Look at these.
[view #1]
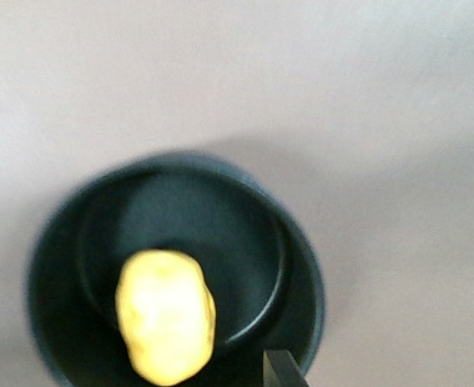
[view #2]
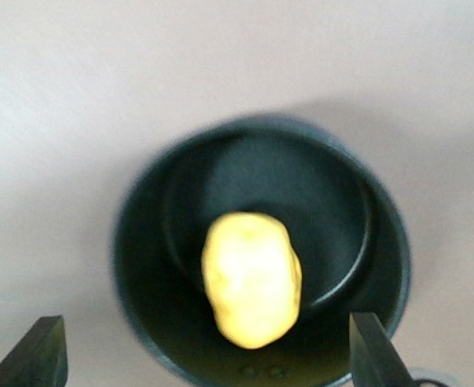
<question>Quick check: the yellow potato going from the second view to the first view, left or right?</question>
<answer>Left</answer>
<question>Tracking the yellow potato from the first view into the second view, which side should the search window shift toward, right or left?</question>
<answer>Right</answer>
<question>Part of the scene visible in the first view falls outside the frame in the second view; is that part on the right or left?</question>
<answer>Right</answer>
